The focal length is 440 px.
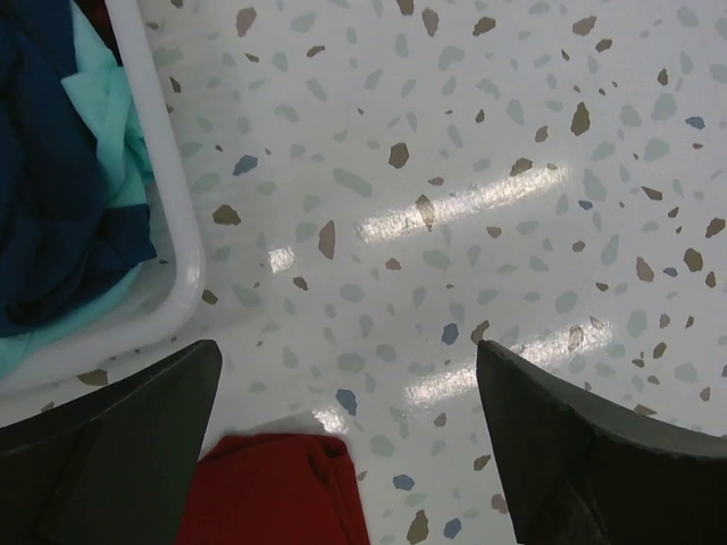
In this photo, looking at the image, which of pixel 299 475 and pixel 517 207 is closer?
pixel 299 475

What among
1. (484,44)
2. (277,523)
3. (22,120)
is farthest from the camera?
(484,44)

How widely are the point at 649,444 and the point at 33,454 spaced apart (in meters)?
0.09

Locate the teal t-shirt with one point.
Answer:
[108,108]

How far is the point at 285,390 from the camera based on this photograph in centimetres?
31.7

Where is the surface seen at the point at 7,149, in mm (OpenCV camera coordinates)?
(-161, -56, 194)

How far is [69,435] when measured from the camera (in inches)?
2.89

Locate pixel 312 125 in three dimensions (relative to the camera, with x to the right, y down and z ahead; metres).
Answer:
(-0.041, -0.108, 0.316)

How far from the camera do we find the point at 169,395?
10.9 centimetres

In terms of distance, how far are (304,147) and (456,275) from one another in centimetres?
14.3

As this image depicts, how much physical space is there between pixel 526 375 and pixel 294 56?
29.1 cm

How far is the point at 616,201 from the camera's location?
33.2 cm

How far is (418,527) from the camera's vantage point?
0.32 metres

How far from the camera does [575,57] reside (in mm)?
329

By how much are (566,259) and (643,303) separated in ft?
0.23

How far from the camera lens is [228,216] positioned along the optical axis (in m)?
0.31

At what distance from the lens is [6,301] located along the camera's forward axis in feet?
0.65

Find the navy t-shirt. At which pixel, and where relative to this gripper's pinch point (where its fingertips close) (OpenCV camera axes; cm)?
(51, 170), offset (-14.8, -7.6, 6.6)

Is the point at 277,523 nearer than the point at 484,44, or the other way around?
the point at 277,523
